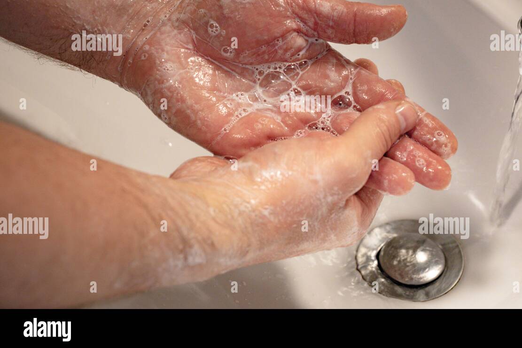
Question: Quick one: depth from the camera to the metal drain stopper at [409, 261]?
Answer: It's 49.7 cm away.

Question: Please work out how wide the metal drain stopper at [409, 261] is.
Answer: 6.4 cm

